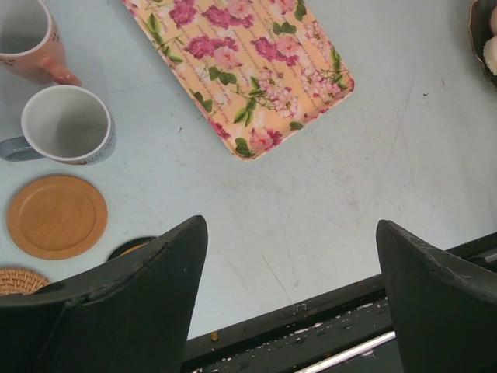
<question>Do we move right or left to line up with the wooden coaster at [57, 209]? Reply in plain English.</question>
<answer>In the photo, the wooden coaster at [57, 209] is found to the left of the gripper.</answer>
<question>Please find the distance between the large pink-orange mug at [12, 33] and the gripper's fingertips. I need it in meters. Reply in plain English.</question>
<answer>The Euclidean distance from the gripper fingertips to the large pink-orange mug at [12, 33] is 0.355 m.</answer>
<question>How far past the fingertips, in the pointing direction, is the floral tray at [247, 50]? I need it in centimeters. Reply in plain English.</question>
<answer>The approach-axis offset between the TCP and the floral tray at [247, 50] is 34.2 cm.</answer>
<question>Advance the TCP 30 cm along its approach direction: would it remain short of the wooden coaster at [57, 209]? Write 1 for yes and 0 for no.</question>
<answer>0</answer>
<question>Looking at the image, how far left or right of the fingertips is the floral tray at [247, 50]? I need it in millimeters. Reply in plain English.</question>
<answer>I need to move sideways to line up with the floral tray at [247, 50], and the move is 59 mm to the left.</answer>
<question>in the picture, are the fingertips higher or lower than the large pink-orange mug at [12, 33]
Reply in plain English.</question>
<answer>The fingertips are lower in the picture.</answer>
